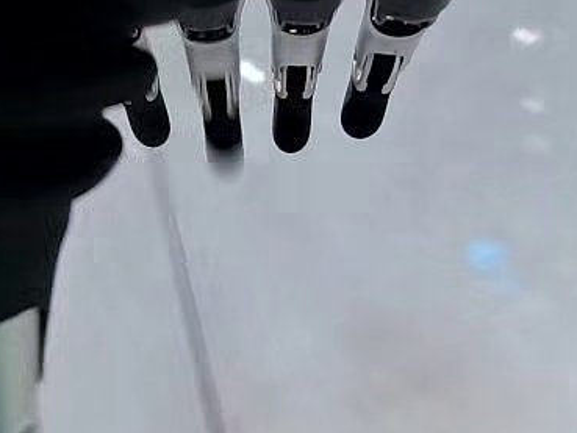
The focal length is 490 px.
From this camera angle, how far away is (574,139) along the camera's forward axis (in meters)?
0.50

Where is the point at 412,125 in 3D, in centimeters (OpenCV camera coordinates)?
(13.5, -9.9, 57.2)

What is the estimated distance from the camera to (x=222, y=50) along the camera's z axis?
0.14 metres

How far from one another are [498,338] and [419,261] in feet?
0.34

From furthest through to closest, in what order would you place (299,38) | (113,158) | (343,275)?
(343,275)
(299,38)
(113,158)

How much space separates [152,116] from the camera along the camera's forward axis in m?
0.15

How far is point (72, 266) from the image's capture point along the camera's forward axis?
2.435 feet

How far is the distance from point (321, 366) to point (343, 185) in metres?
0.21

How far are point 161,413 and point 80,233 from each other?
1.024ft

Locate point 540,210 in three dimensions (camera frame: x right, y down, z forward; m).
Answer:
(0.239, -0.005, 0.496)

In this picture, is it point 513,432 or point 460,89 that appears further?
point 460,89

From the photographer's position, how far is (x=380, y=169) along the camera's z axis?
573 millimetres

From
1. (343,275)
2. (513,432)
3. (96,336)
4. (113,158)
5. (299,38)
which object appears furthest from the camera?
(96,336)

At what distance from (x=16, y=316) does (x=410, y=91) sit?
56.7 cm

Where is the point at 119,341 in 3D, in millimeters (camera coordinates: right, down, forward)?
(-243, 179, 674)

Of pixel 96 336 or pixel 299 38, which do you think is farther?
pixel 96 336

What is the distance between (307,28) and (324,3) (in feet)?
0.09

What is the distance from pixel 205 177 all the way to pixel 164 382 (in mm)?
284

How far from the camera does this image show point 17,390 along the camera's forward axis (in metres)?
0.08

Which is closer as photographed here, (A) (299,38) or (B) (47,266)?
(B) (47,266)

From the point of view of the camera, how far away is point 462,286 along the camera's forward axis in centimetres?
50.4

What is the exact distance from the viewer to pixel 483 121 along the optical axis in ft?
1.78

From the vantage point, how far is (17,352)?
7.3cm
